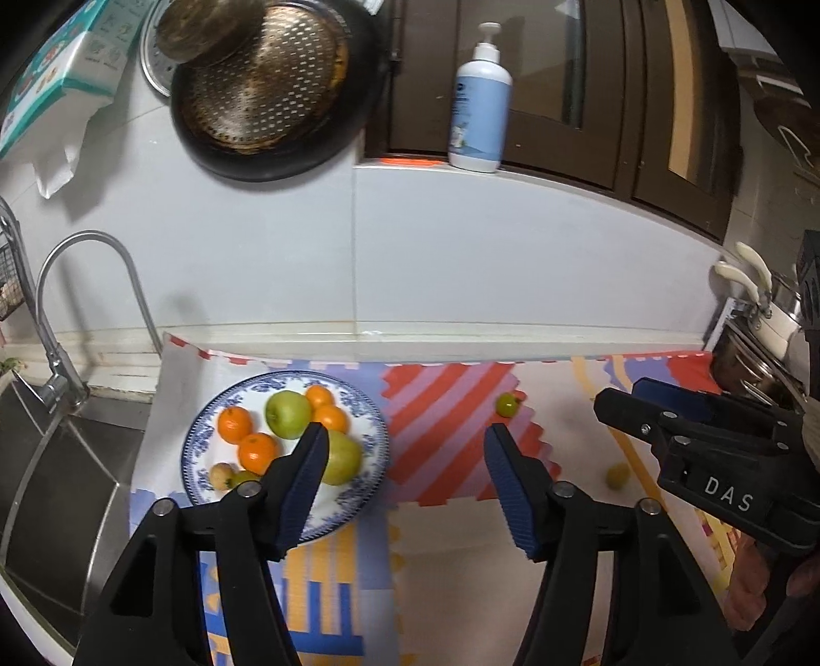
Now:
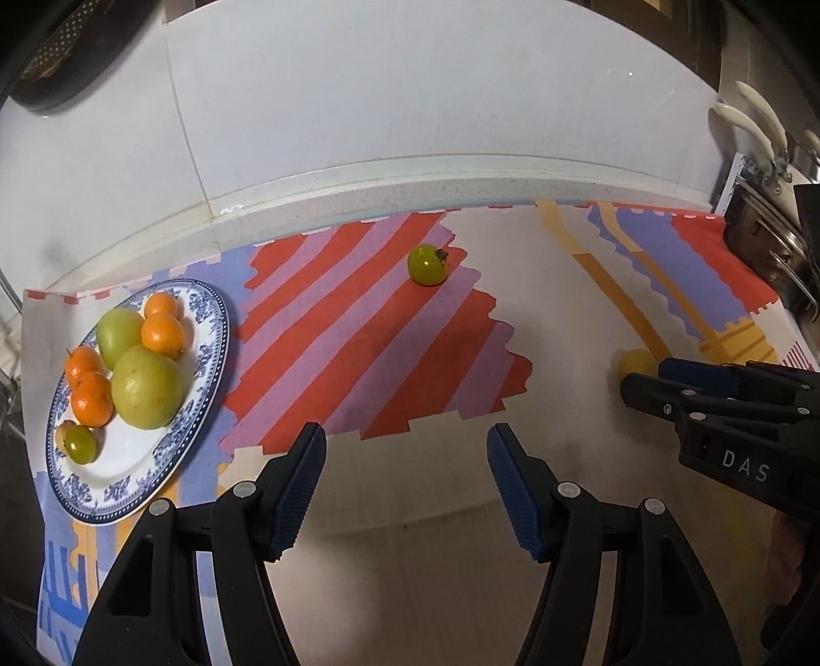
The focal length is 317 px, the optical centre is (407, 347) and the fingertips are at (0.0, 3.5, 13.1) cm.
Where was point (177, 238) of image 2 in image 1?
[323, 341]
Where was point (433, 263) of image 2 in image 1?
[512, 405]
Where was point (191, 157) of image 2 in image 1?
[354, 285]
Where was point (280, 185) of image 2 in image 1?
[413, 326]
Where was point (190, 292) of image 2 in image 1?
[339, 389]
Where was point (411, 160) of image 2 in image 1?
[501, 325]
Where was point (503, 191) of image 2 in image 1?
[552, 350]
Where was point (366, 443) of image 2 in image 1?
[479, 503]
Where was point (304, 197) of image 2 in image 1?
[429, 340]
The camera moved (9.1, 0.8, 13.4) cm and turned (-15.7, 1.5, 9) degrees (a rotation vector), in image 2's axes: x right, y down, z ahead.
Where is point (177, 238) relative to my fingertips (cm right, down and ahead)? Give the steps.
Same point in image 1: (323, 341)
Lens distortion: too large to triangulate
Estimated depth: about 21.5 cm
Right of the camera: about -20.6 cm
Down from the camera: about -9.8 cm
Offset = (right, down, depth) - fingertips = (-20.6, -9.8, 21.5) - (0.0, 3.5, 13.1) = (-20.6, -13.3, 8.4) cm
Between the fingers? no
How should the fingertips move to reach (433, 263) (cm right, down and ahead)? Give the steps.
Same point in image 1: (512, 405)
Lens distortion: too large to triangulate
Estimated depth: about 19.6 cm
Right of the camera: about 1.7 cm
Down from the camera: about -5.4 cm
Offset = (right, down, depth) - fingertips = (1.7, -5.4, 19.6) - (0.0, 3.5, 13.1) = (1.7, -8.9, 6.5) cm
Between the fingers? no
